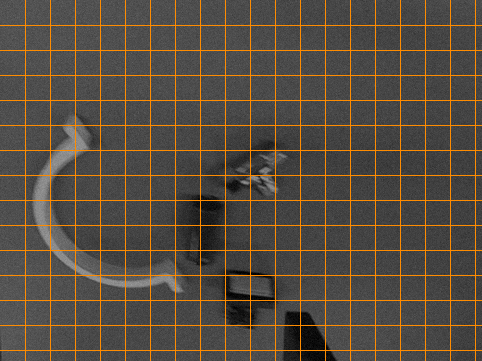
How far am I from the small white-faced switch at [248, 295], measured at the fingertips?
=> About 32.1 cm.
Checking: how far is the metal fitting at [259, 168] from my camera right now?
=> About 42.2 cm.
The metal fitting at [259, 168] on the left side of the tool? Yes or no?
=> No.
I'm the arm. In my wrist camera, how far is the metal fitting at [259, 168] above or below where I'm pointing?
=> 2.8 cm up.
